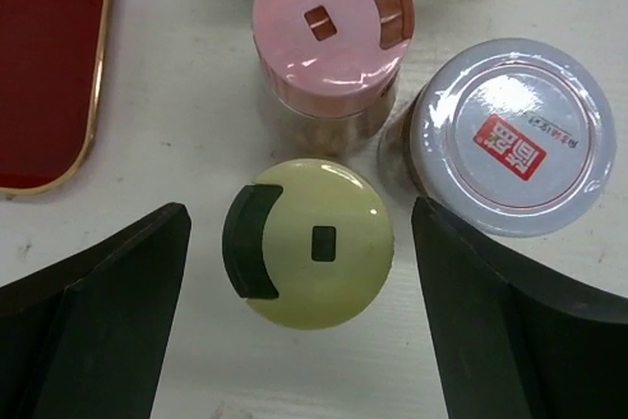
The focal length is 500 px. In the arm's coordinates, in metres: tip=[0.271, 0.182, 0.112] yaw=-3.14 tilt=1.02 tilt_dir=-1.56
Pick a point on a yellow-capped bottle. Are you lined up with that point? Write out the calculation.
Yellow-capped bottle: at (327, 277)
Spot straight below the gripper: (299, 212)
Offset right in the image ≈ 0.008 m
Offset up in the image ≈ -0.018 m
Image right, in the arm's axes = (cos(yaw), sin(yaw)) = (cos(-3.14), sin(-3.14)) = (-1.000, -0.002)
Image up, in the arm's axes = (-sin(yaw), cos(yaw)) = (0.002, -1.000)
Move = offset right * image right + offset up * image up = 0.008 * (-1.000, -0.002) + (-0.018) * (0.002, -1.000) = (-0.008, 0.018) m
New position = tip + move = (0.271, 0.182) + (-0.008, 0.018) = (0.263, 0.200) m
Distance to move = sqrt((-0.008)^2 + 0.018^2) = 0.01970 m
Lined up (within 0.02 m)? 0.01970 < 0.02, so yes
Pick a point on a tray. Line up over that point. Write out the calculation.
Tray: at (21, 54)
Spot straight below the gripper: (299, 212)
Offset right in the image ≈ -0.141 m
Offset up in the image ≈ 0.080 m
Image right, in the arm's axes = (cos(yaw), sin(yaw)) = (cos(-3.14), sin(-3.14)) = (-1.000, -0.002)
Image up, in the arm's axes = (-sin(yaw), cos(yaw)) = (0.002, -1.000)
Move = offset right * image right + offset up * image up = -0.141 * (-1.000, -0.002) + 0.080 * (0.002, -1.000) = (0.141, -0.080) m
New position = tip + move = (0.271, 0.182) + (0.141, -0.080) = (0.412, 0.102) m
Distance to move = sqrt(0.141^2 + (-0.080)^2) = 0.162 m
Lined up before moving (within 0.02 m)? 0.162 >= 0.02, so no
